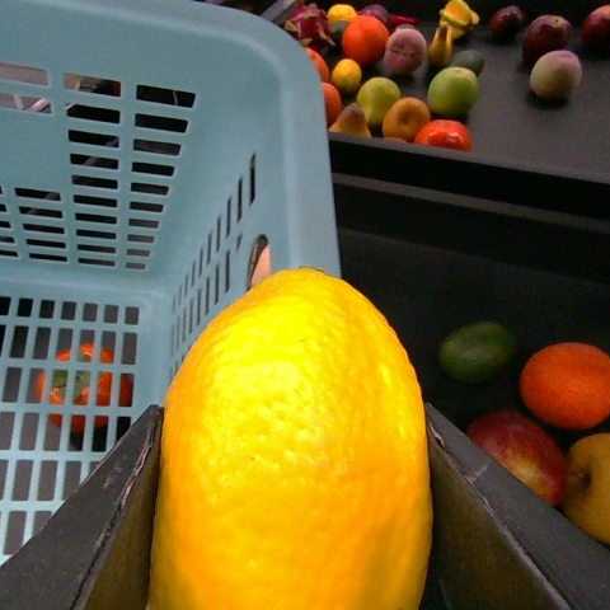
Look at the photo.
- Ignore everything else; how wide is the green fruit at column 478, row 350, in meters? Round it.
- Roughly 0.05 meters.
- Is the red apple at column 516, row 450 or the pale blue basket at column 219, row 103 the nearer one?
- The pale blue basket.
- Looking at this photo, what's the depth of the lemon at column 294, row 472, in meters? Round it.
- Roughly 0.07 meters.
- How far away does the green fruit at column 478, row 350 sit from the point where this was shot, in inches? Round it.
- Roughly 19 inches.
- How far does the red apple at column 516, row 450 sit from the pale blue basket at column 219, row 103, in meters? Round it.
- Roughly 0.35 meters.
